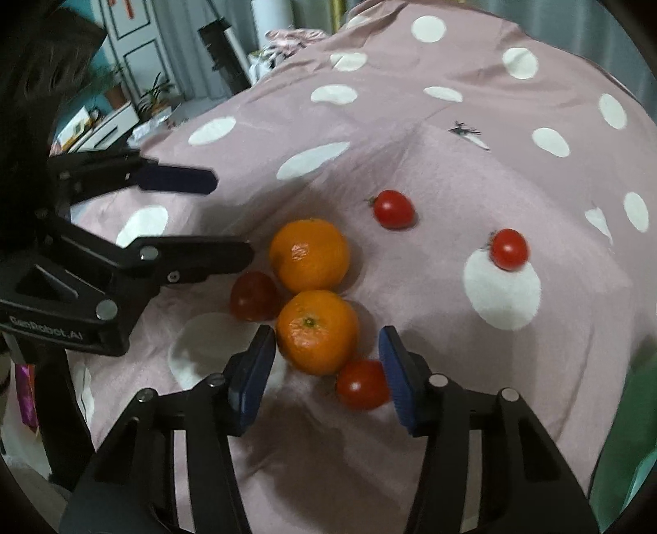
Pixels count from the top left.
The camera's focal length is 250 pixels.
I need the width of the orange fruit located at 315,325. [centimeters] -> Approximately 4.0 cm
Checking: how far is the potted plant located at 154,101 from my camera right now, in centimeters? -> Approximately 132.8 cm
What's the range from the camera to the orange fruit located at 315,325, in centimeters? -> Approximately 11.2 cm
